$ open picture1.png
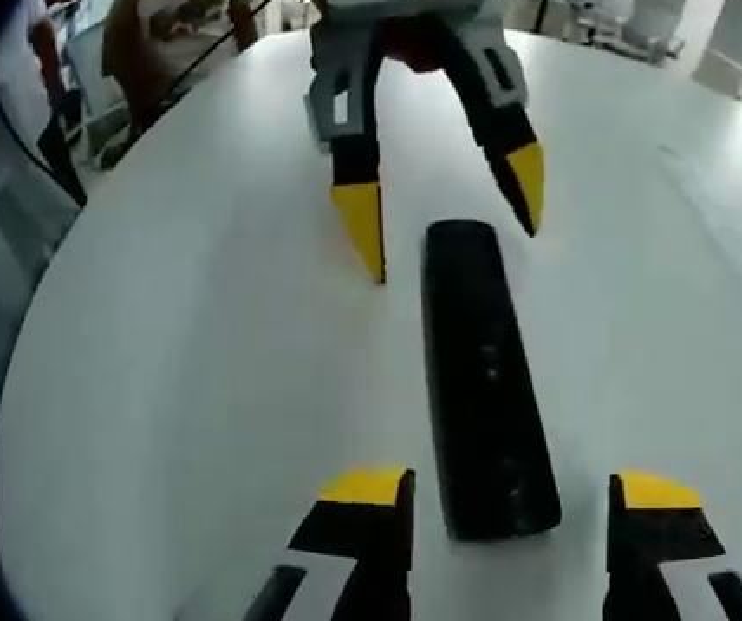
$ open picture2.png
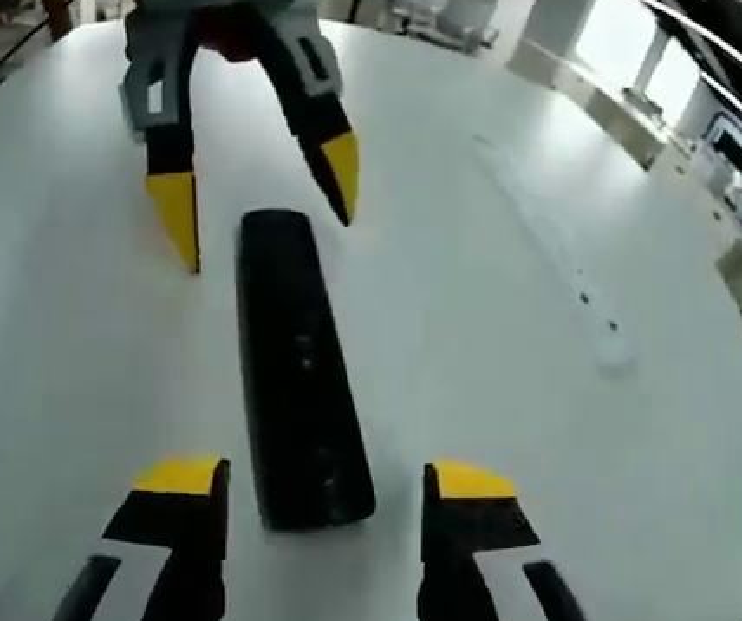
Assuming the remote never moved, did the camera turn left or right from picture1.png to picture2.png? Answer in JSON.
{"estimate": "right"}

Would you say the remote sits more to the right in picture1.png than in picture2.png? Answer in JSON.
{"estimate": "yes"}

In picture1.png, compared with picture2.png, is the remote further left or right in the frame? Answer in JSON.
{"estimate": "right"}

